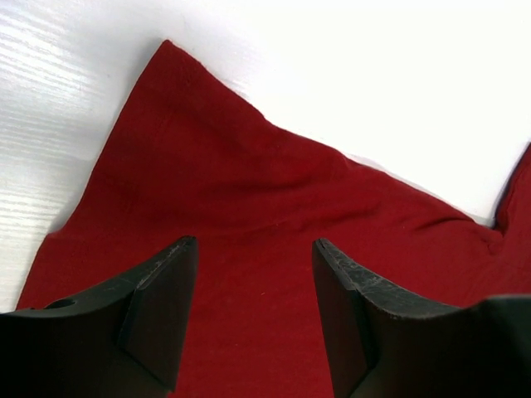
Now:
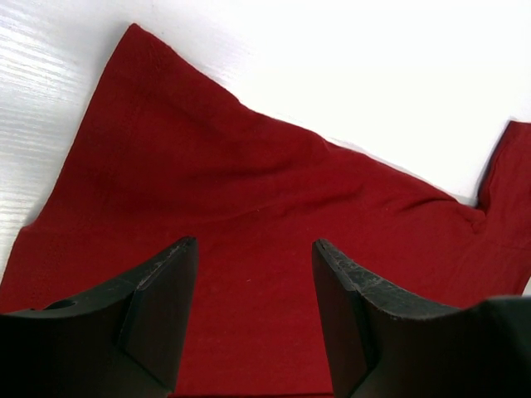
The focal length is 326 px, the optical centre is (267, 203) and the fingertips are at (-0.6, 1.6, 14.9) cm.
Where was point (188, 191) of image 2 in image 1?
[209, 204]
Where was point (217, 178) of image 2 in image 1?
[238, 192]
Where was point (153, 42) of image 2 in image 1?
[184, 58]
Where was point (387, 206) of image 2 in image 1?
[404, 224]
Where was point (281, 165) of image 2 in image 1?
[301, 180]
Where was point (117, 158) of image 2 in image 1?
[142, 169]
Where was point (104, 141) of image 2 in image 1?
[131, 152]
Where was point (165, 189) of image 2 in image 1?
[187, 201]
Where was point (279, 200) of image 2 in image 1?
[297, 215]
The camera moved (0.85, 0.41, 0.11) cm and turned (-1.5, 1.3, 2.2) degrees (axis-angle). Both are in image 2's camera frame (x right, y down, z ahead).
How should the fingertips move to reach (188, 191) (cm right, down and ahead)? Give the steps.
Same point in image 1: (209, 204)
Lens distortion: small
With the camera's turn undone = (209, 204) rotated by (1.5, -1.3, -2.2) degrees = (201, 198)
Shift in x = 201 - 188 = 13 px
Pixels from centre = 201 - 267 = -66 px
Depth = (focal length · move right - pixels from centre · move ahead) / shift = (326 · 0.85 - (-66) · 0.11) / 13 = (277.1 - (-7.26)) / 13 = 284.36 / 13 = 21.9 cm
Right of the camera = (x - centre x) · depth / focal length = (188 - 267) · 21.9 / 326 = -5.3 cm
Down from the camera = (y - centre y) · depth / focal length = (191 - 203) · 21.9 / 326 = -0.8 cm
From the fingertips = (right, down, depth) - fingertips = (-5.3, -0.8, 21.9) - (-0.6, 1.6, 14.9) = (-4.7, -2.4, 7.0) cm
Between the fingers? no
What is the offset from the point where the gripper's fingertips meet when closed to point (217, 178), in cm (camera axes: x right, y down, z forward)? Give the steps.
Same point in image 1: (238, 192)
Lens distortion: small
With the camera's turn undone = (238, 192) rotated by (1.5, -1.3, -2.2) degrees = (230, 185)
Shift in x = 230 - 217 = 13 px
Pixels from centre = 230 - 267 = -37 px
Depth = (focal length · move right - pixels from centre · move ahead) / shift = (326 · 0.85 - (-37) · 0.11) / 13 = (277.1 - (-4.07)) / 13 = 281.17 / 13 = 21.6 cm
Right of the camera = (x - centre x) · depth / focal length = (217 - 267) · 21.6 / 326 = -3.3 cm
Down from the camera = (y - centre y) · depth / focal length = (178 - 203) · 21.6 / 326 = -1.7 cm
From the fingertips = (right, down, depth) - fingertips = (-3.3, -1.7, 21.6) - (-0.6, 1.6, 14.9) = (-2.7, -3.3, 6.7) cm
Between the fingers? no
